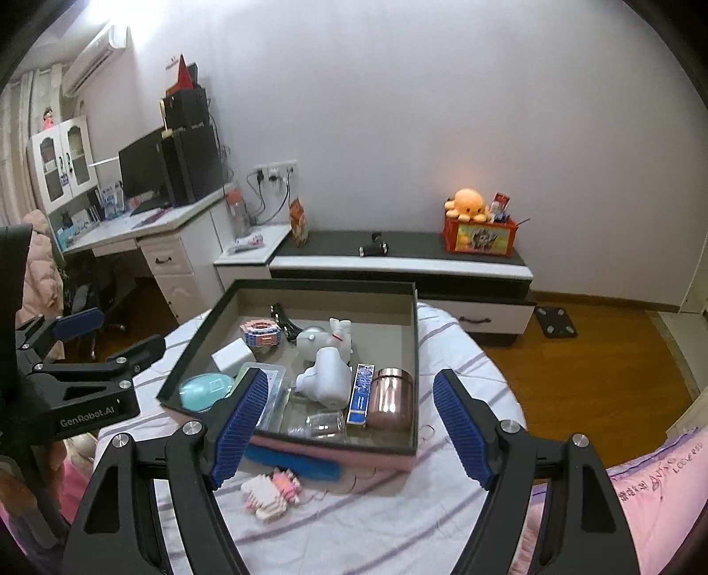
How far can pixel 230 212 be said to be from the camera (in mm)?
1284

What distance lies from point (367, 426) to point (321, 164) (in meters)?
1.25

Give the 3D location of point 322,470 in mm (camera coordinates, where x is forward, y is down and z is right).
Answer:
(216, 154, -24)

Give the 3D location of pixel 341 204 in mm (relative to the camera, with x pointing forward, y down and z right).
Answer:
(1318, -499, -37)

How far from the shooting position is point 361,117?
40.73 inches

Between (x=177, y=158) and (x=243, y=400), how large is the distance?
51.15 inches

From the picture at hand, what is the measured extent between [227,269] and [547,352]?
1650mm

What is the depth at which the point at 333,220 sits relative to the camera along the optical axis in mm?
1376

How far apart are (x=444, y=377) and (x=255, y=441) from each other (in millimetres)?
202

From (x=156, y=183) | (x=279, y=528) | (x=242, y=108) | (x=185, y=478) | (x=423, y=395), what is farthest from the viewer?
(x=156, y=183)

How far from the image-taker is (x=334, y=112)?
3.387 ft

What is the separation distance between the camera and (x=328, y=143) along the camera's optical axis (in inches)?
44.55

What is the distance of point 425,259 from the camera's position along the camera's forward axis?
111.4cm

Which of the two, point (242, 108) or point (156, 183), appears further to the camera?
point (156, 183)

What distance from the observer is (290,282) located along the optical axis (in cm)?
39.8

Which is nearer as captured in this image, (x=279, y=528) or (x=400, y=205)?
(x=279, y=528)

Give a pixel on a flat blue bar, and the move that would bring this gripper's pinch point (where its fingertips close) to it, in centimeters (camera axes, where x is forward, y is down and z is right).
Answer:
(294, 461), offset (9.2, 11.2, -5.1)

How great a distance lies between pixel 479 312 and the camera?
3.624 feet
